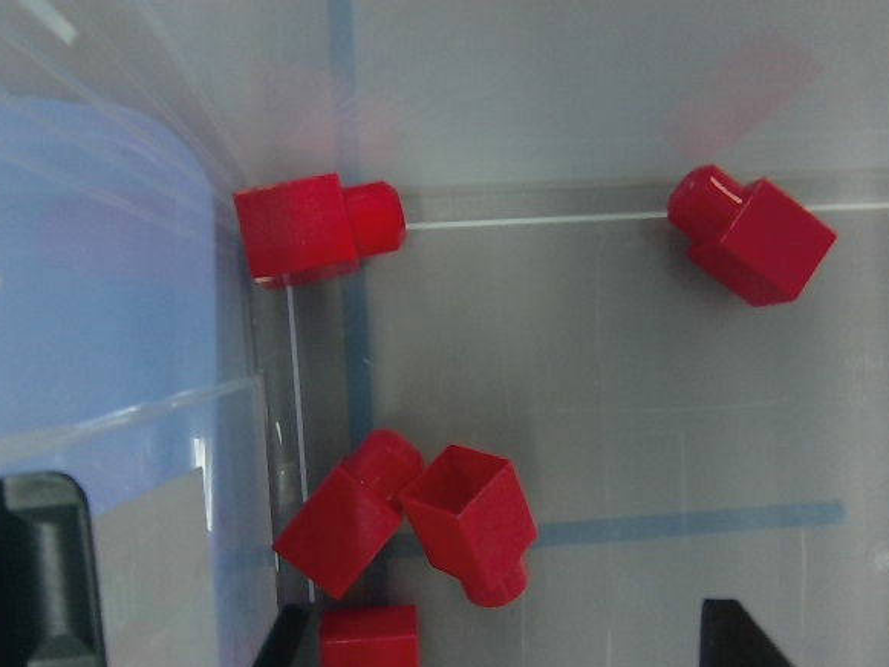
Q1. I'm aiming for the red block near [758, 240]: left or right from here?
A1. Looks like right.

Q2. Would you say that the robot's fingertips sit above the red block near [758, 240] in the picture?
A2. No.

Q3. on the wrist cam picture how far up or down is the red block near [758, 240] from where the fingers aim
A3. The red block near [758, 240] is 9.3 cm up.

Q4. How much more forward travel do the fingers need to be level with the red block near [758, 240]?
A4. Around 11.9 cm forward.

